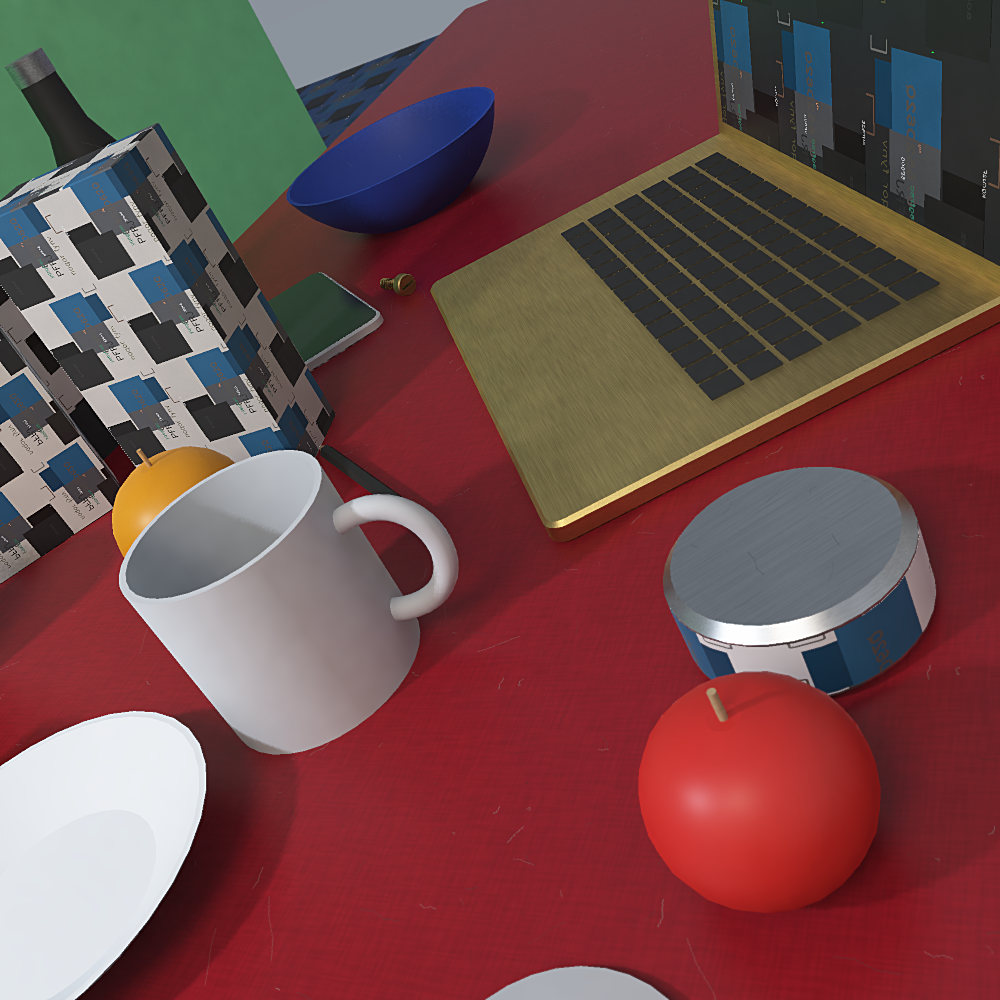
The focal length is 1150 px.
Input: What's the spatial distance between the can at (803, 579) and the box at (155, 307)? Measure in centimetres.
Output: 37.9 cm
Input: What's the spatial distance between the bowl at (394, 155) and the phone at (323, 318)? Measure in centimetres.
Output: 25.5 cm
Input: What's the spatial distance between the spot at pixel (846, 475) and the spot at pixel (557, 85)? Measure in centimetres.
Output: 75.6 cm
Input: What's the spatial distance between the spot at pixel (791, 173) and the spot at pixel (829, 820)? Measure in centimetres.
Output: 46.6 cm
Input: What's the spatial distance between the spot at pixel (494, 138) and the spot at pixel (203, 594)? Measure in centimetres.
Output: 69.3 cm
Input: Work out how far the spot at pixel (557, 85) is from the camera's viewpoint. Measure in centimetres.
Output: 104.9 cm
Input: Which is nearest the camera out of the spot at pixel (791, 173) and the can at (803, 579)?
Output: the can at (803, 579)
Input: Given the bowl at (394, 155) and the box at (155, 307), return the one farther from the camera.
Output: the bowl
